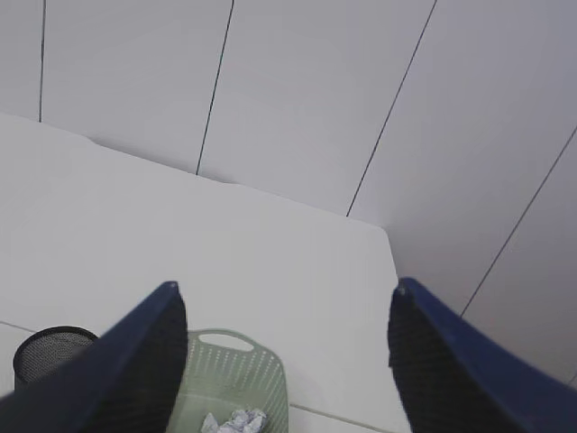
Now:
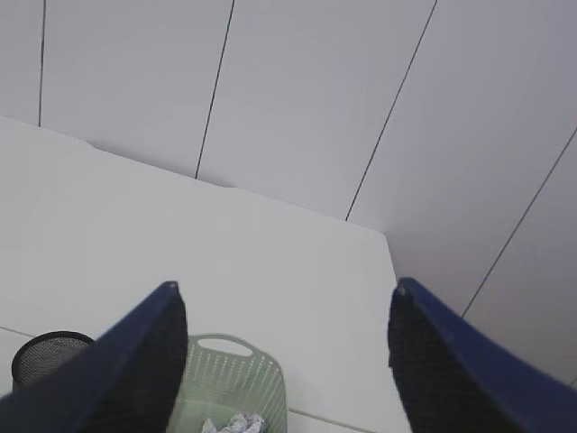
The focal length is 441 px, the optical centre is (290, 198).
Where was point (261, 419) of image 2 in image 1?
[262, 414]
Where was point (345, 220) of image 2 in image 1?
[346, 216]
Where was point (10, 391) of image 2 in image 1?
[11, 388]
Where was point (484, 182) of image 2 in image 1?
[486, 178]
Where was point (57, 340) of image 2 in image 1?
[58, 335]
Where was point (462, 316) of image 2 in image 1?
[462, 314]
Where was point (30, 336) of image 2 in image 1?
[31, 331]
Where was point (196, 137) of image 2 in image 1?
[196, 133]
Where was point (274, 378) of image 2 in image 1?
[275, 373]
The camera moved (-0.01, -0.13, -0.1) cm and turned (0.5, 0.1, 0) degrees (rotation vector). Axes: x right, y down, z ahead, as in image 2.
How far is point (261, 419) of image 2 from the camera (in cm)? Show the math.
Same point in image 1: (262, 414)
Lens distortion: small
With the camera's turn undone = (262, 414) rotated by (-0.5, -0.1, 0) degrees = (261, 419)
Parallax in x = 261 - 261 = 0 px, too small to triangulate
Depth ~ 50.3 cm
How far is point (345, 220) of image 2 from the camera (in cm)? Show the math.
Same point in image 1: (346, 216)
Lens distortion: small
With the camera's turn undone = (346, 216) rotated by (-0.5, -0.1, 0) degrees = (345, 220)
Parallax in x = 345 - 345 = 0 px, too small to triangulate
Depth ~ 112.0 cm
